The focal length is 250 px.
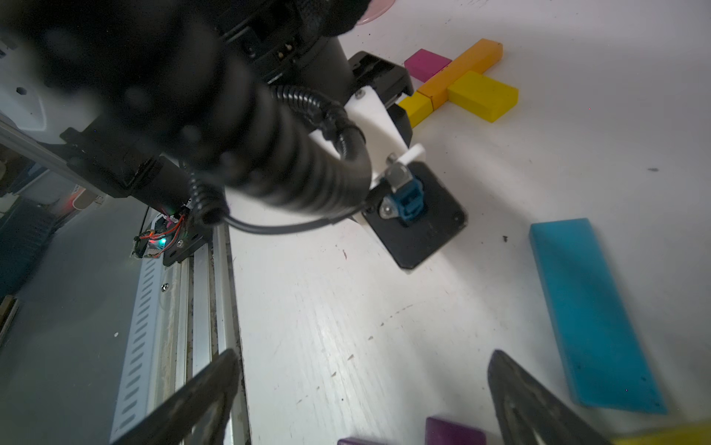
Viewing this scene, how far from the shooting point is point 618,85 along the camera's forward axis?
19.7 centimetres

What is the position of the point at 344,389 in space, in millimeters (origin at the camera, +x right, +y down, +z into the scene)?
(-9, 106, 168)

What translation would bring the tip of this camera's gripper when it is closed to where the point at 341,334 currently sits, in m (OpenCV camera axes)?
(-0.012, 0.029, 0.092)

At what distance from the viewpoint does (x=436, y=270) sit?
0.18m

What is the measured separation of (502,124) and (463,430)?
219mm

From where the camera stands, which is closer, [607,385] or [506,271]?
[607,385]

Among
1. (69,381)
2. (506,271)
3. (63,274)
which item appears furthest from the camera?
(63,274)

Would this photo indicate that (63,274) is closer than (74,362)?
No

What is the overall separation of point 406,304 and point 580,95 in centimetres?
21.6

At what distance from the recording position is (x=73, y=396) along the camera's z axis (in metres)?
0.27

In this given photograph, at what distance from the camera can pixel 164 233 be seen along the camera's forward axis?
1.088 ft

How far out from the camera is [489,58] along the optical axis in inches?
10.28

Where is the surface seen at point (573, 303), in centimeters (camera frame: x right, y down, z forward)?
(11.5, 4.1, 13.2)

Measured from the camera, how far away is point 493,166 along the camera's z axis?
0.21 metres

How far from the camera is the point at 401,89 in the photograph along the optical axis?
0.512ft

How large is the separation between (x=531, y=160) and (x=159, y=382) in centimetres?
37.4

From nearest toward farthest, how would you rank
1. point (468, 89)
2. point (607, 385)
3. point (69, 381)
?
point (607, 385) < point (468, 89) < point (69, 381)

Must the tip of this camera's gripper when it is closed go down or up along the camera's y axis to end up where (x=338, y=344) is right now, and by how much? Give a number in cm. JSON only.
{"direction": "down", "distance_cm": 3.4}

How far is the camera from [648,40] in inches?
8.12

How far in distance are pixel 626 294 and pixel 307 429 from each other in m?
0.20

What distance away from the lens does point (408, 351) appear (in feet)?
0.54

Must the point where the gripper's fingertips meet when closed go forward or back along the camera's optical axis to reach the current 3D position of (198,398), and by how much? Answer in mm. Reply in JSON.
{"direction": "back", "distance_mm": 21}

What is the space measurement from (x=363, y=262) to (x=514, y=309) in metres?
0.11

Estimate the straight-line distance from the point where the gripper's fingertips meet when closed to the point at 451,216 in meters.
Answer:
0.07

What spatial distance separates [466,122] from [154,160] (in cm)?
37.5

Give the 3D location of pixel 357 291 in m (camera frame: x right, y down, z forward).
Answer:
(0.001, 0.052, 0.199)

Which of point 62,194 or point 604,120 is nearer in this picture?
point 604,120
